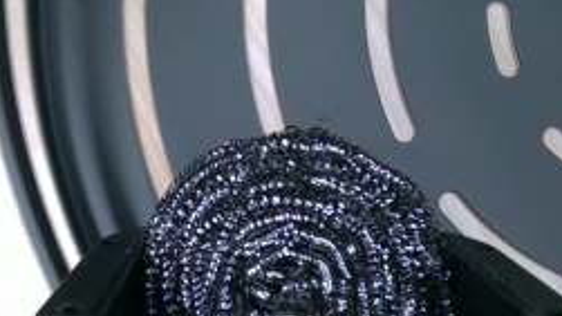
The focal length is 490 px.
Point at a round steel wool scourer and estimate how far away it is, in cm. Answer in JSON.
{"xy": [298, 276], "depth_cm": 7.8}
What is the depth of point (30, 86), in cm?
16.0
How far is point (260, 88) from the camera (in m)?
0.16
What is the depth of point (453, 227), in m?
0.16
